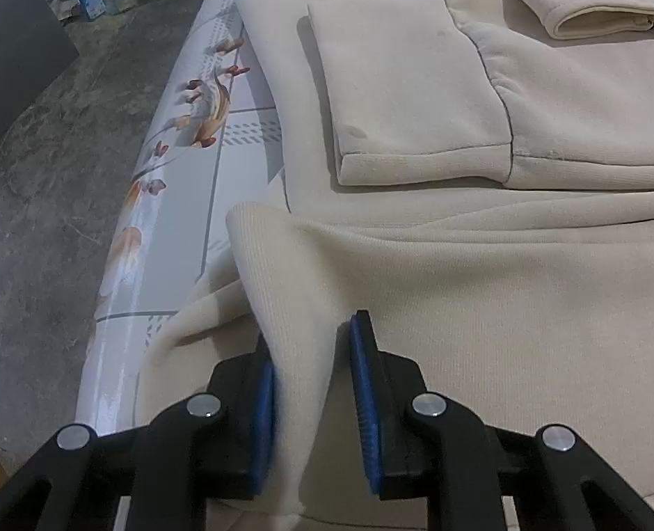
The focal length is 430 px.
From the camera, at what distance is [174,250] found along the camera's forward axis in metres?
0.16

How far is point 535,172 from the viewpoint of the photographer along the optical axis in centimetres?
13.6

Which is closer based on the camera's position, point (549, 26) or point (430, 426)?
point (430, 426)

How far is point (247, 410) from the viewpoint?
0.272 ft

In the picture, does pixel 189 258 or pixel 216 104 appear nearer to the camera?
pixel 189 258

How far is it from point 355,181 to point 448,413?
88 mm

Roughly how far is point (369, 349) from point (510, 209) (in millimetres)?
71

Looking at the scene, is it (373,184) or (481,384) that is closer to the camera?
(481,384)

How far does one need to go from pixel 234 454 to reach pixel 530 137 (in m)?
0.14

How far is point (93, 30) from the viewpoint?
117.5 centimetres

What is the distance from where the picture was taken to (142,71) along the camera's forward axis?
1.00 meters

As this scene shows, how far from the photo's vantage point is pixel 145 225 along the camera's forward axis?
171 millimetres

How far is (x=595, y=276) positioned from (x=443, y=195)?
0.06 m

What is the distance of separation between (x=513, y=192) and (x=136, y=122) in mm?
982

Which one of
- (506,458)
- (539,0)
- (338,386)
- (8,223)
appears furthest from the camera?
(8,223)

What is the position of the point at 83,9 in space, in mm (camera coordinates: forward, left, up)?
(1181, 901, 921)

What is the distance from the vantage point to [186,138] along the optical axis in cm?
18.7

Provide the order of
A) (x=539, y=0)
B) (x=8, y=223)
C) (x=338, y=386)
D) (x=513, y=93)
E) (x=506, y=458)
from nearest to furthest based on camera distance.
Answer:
(x=506, y=458) < (x=338, y=386) < (x=513, y=93) < (x=539, y=0) < (x=8, y=223)

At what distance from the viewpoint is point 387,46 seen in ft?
0.54

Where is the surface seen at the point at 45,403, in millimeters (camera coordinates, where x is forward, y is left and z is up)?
(651, 523, -275)

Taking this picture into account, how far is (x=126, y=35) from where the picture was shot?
110.7 cm

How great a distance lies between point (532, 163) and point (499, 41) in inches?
2.48

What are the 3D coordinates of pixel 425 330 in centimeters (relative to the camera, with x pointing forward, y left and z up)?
(12.6, -3.0, -2.0)
